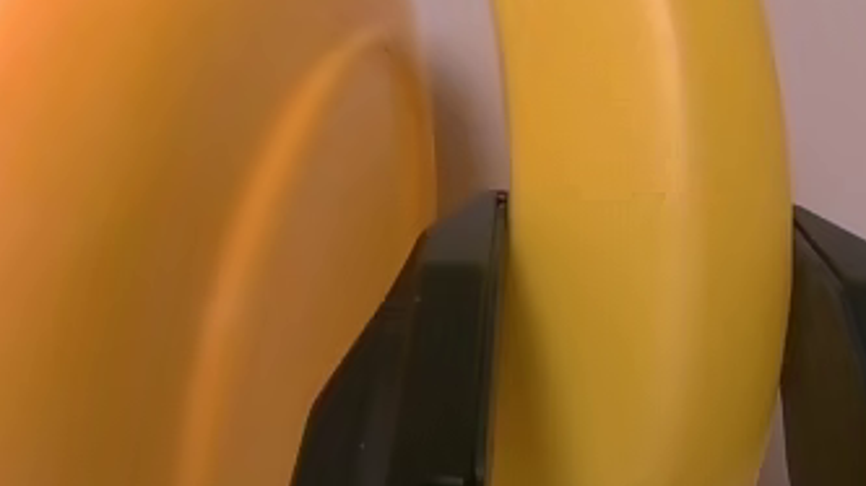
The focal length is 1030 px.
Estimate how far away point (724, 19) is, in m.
0.10
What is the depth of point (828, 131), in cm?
21.5
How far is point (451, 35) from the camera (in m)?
0.27
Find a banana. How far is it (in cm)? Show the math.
Location: (646, 281)
Endpoints: (509, 125), (782, 112)
Span in pixels = √((782 − 509)² + (125 − 112)²) = 273 px
True span ≈ 2.9 cm
Depth = focal length × true span ÷ span in pixels = 1030 × 2.9 ÷ 273 = 10.9 cm
